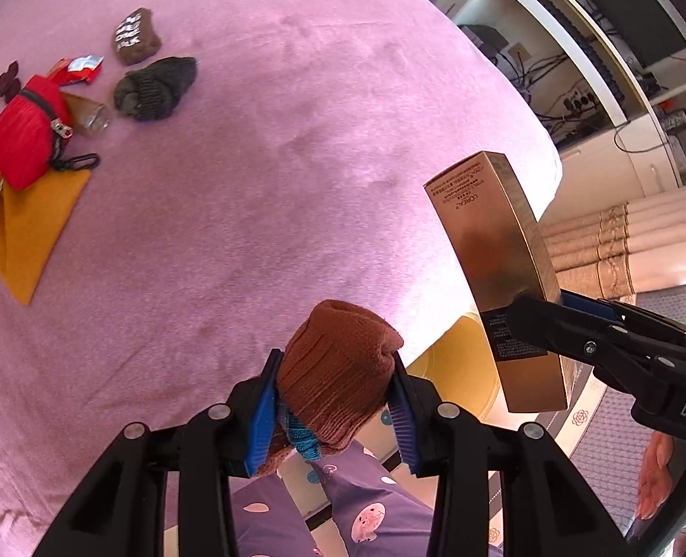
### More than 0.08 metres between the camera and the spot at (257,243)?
Yes

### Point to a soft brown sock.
(337,371)

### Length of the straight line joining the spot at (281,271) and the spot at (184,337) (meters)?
0.089 metres

